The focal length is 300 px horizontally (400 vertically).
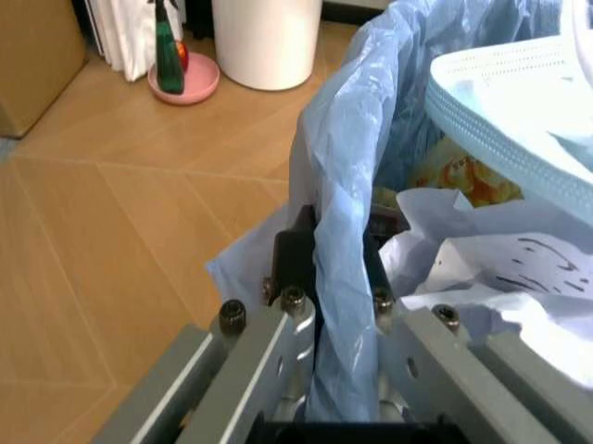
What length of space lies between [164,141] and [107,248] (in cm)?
26.8

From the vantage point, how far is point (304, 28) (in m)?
0.879

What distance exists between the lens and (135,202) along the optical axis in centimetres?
66.4

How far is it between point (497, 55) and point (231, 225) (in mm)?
583

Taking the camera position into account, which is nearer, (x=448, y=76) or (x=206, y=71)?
(x=448, y=76)

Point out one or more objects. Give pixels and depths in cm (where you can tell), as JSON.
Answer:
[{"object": "thin light-blue bag liner", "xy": [337, 278]}, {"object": "pale blue face mask", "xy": [504, 103], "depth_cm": 11.4}]

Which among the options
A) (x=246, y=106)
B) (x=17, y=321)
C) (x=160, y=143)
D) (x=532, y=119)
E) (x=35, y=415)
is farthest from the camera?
(x=246, y=106)

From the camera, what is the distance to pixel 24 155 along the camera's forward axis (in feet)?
2.293

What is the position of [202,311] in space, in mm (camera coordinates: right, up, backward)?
(-170, -122, -552)

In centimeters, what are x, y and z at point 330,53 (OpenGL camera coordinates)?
(13.7, 49.0, -115.1)

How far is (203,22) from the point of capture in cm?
111.5

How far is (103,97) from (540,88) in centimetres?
99.4

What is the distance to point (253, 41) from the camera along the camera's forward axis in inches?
34.03

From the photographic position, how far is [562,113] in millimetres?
114

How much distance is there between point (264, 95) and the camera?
0.944 m

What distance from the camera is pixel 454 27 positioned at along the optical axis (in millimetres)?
150

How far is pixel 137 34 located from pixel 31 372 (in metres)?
0.698

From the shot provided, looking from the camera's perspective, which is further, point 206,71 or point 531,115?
point 206,71
